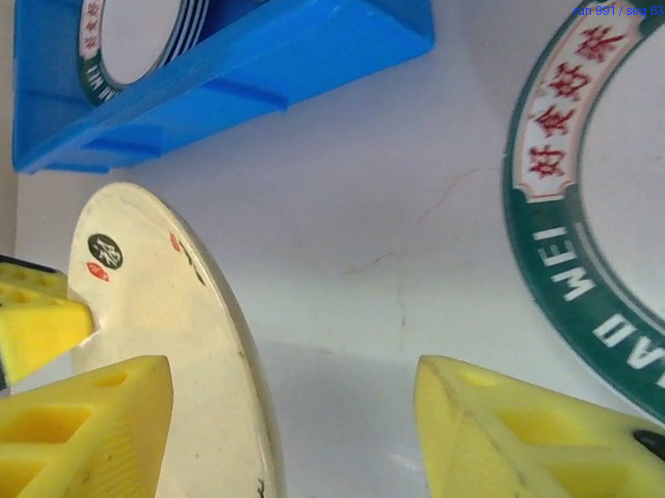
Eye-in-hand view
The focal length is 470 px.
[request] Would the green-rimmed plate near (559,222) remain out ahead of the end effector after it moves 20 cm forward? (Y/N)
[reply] N
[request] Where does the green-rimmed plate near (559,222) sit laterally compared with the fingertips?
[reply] right by 10 cm
